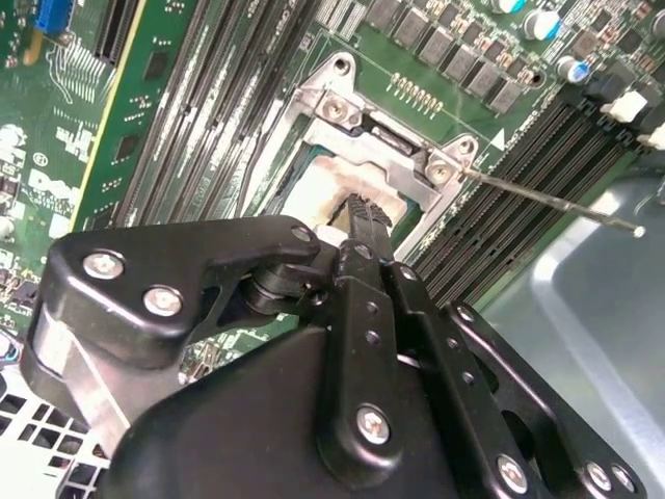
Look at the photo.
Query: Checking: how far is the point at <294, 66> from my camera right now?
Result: From the lens, the point at <294, 66> is about 14.0 centimeters away.
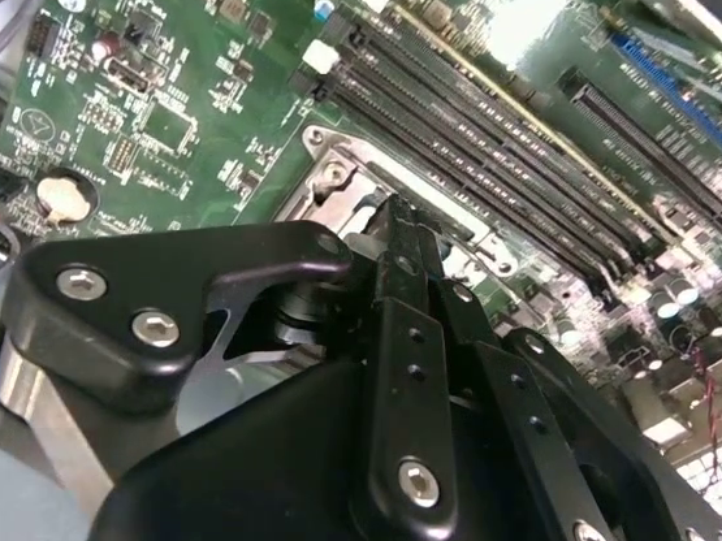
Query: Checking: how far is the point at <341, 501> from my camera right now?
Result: From the lens, the point at <341, 501> is about 6.4 centimeters away.
